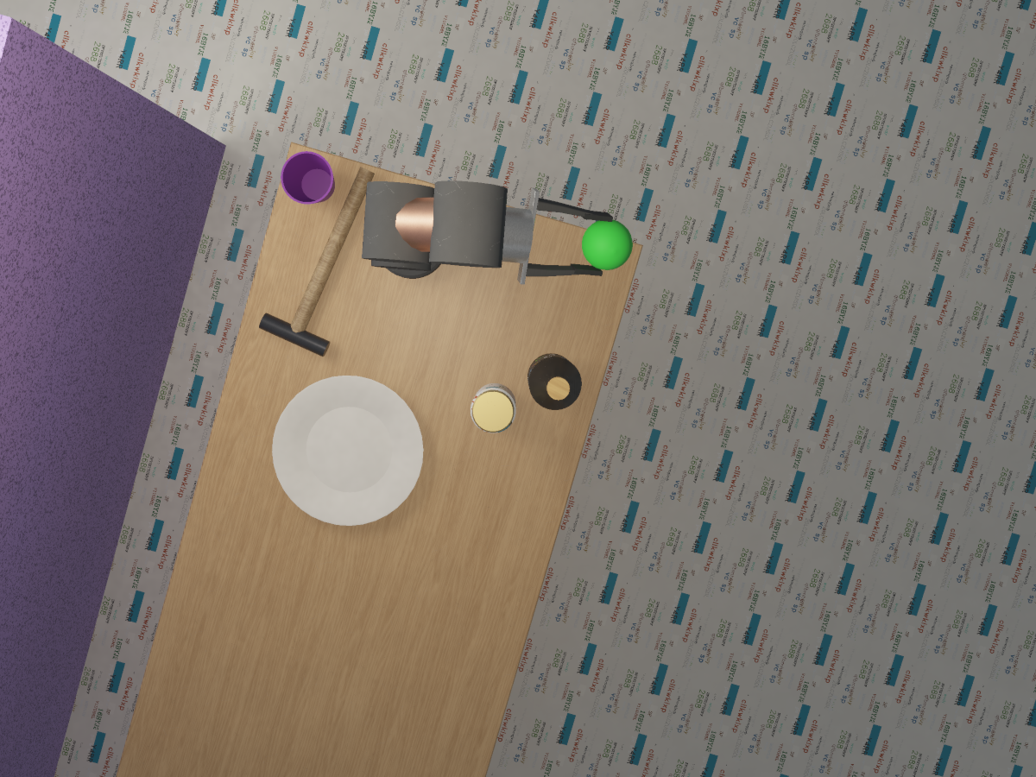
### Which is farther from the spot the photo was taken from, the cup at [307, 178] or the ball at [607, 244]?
the cup

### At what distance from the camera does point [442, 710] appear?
around 6.1 feet

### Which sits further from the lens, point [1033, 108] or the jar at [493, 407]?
point [1033, 108]

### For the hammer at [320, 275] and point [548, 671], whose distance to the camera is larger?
point [548, 671]

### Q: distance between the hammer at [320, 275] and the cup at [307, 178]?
around 0.5 feet

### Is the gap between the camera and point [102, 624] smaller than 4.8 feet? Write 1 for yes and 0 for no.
0

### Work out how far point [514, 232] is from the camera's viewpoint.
around 4.7 feet

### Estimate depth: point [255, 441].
around 6.0 feet

